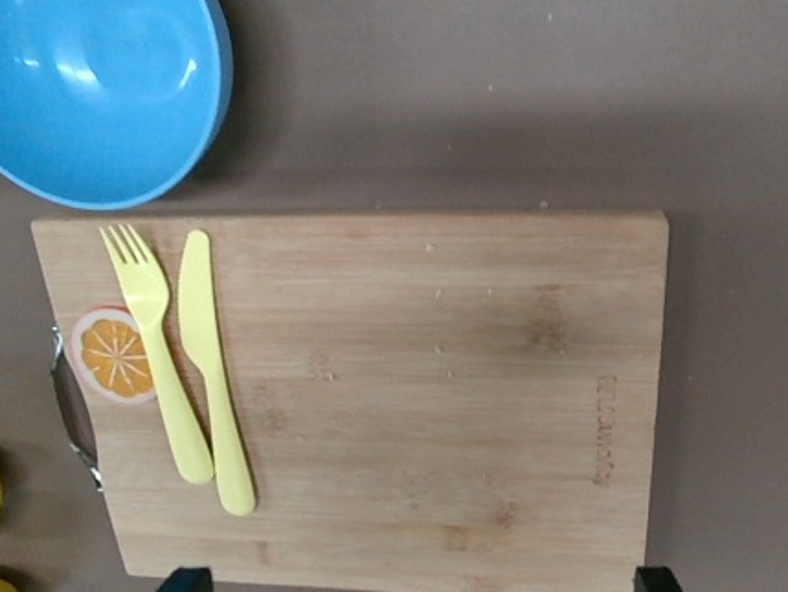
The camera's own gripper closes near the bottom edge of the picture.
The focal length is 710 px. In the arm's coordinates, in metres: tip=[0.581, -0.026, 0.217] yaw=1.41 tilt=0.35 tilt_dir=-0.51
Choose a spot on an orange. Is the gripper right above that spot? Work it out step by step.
Orange: pixel (107, 352)
Spot straight below the gripper: (499, 269)
Offset right in the image ≈ -0.218 m
Offset up in the image ≈ -0.050 m
Image right, in the arm's axes = (cos(yaw), sin(yaw)) = (cos(1.41), sin(1.41)) = (0.160, 0.987)
Image up, in the arm's axes = (-sin(yaw), cos(yaw)) = (-0.987, 0.160)
Move = offset right × image right + offset up × image up = -0.218 × (0.160, 0.987) + (-0.050) × (-0.987, 0.160) = (0.014, -0.223) m
Goal = tip + move = (0.581, -0.026) + (0.014, -0.223) = (0.595, -0.249) m
Distance to move = √(0.014² + (-0.223)²) = 0.223 m
Lined up (within 0.02 m)? 0.223 ≥ 0.02, so no
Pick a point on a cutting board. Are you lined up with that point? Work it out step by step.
Cutting board: pixel (447, 374)
Spot straight below the gripper: (499, 269)
Offset right in the image ≈ -0.028 m
Offset up in the image ≈ -0.058 m
Image right, in the arm's axes = (cos(yaw), sin(yaw)) = (cos(1.41), sin(1.41)) = (0.160, 0.987)
Image up, in the arm's axes = (-sin(yaw), cos(yaw)) = (-0.987, 0.160)
Move = offset right × image right + offset up × image up = -0.028 × (0.160, 0.987) + (-0.058) × (-0.987, 0.160) = (0.053, -0.037) m
Goal = tip + move = (0.581, -0.026) + (0.053, -0.037) = (0.634, -0.063) m
Distance to move = √(0.053² + (-0.037)²) = 0.065 m
Lined up (within 0.02 m)? 0.065 ≥ 0.02, so no
